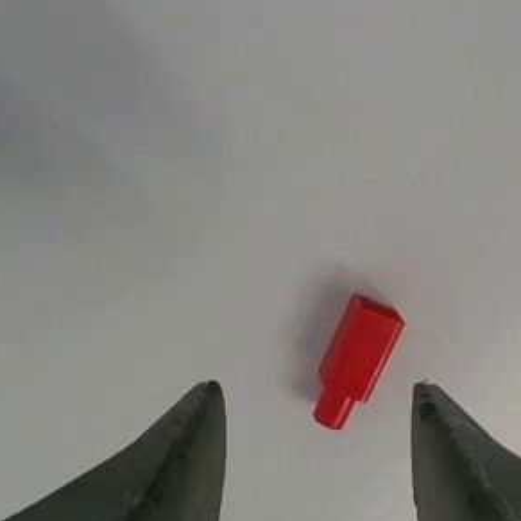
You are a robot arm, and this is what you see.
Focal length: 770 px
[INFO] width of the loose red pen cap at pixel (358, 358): 0.015 meters
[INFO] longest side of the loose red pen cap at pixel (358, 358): 0.036 meters
